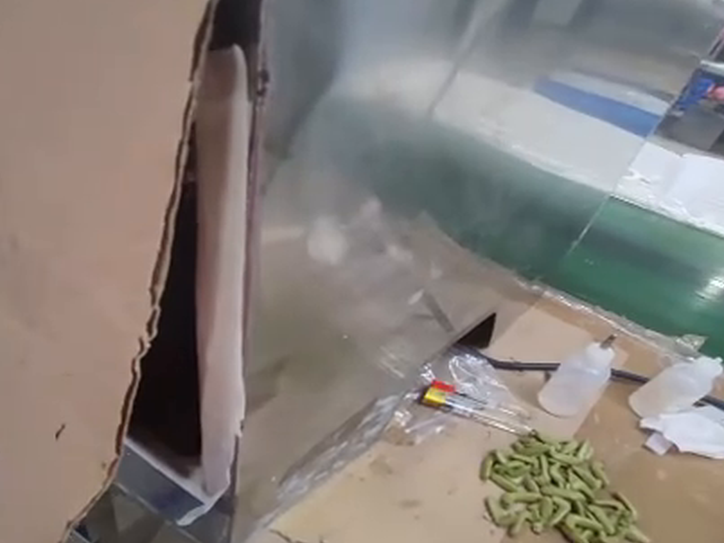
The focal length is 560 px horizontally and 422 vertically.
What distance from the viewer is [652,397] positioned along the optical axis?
0.430 metres

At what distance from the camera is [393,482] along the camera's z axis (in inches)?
13.97

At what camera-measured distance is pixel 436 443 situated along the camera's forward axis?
38.7 cm

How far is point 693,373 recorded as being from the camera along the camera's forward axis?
16.04 inches

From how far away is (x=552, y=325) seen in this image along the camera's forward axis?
21.09 inches

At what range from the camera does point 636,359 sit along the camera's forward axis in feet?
1.646

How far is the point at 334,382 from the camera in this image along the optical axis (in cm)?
28.5

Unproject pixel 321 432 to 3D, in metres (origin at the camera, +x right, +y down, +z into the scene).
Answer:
(-0.019, 0.106, 0.279)

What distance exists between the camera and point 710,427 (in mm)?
418

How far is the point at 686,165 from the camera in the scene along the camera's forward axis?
1.000m
